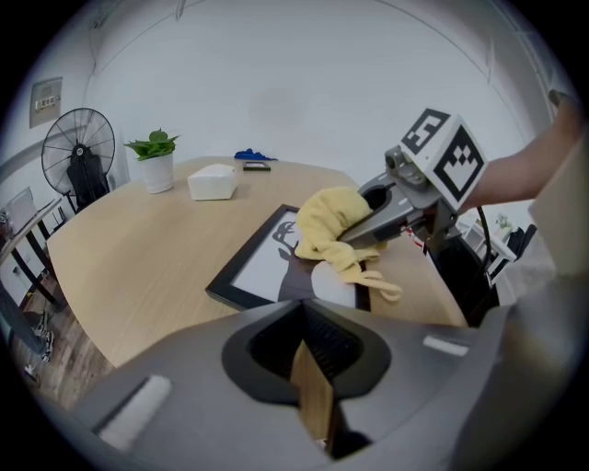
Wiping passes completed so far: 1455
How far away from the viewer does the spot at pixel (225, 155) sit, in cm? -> Roughly 81.9 cm
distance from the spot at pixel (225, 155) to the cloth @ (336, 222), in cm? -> Roughly 100.1 cm
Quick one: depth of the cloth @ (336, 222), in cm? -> Roughly 16.0 cm
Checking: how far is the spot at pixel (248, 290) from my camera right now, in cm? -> Roughly 12.3 cm
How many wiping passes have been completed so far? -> So far, 1455 wiping passes have been completed.
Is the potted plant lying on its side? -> No, it's upright.
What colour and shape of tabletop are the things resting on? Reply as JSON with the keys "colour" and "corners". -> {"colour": "light wood", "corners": "rounded"}
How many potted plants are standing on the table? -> Just one.
